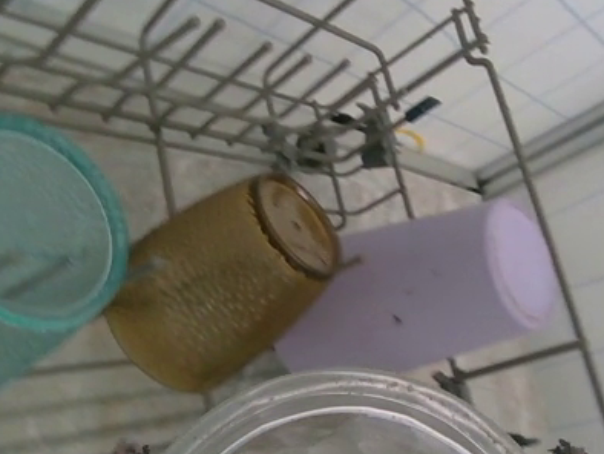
1. Which of these is closer to the viewer: pixel [40, 52] or pixel [370, 192]?
pixel [40, 52]
2. Which is the closer of the two, pixel [11, 16] or pixel [164, 229]?
Pixel [164, 229] sits closer.
3. Tell me: pixel [561, 424] or pixel [264, 195], which is nearer the camera?
It looks like pixel [264, 195] is nearer.
4. Distance, pixel [370, 192] to pixel [11, 16]? Answer in cm. A rough figure will do.
About 29 centimeters apart.
5. Pixel [561, 424] is how far from pixel [40, 52]? Answer in cm. A rough figure will do.
Close to 60 centimeters.
